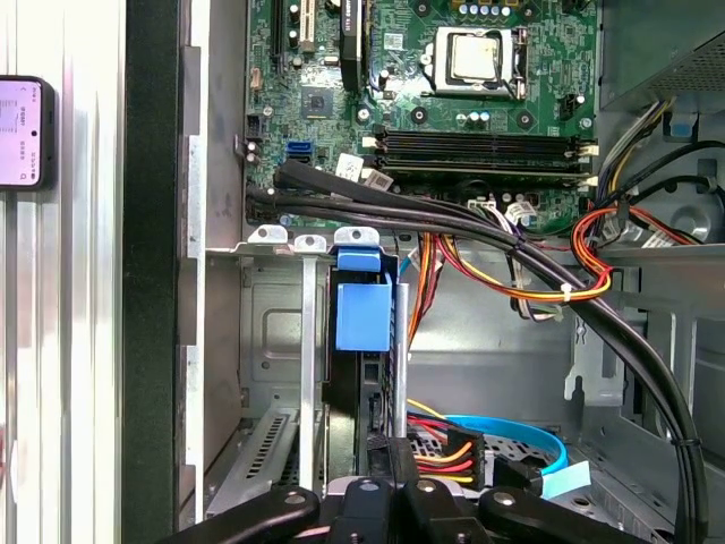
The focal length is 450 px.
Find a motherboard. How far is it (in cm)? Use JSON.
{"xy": [459, 101], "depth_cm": 31.2}
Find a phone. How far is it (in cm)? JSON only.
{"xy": [28, 124], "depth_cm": 30.9}
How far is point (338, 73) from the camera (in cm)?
31.0
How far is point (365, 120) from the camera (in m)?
0.31
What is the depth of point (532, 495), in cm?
10.3
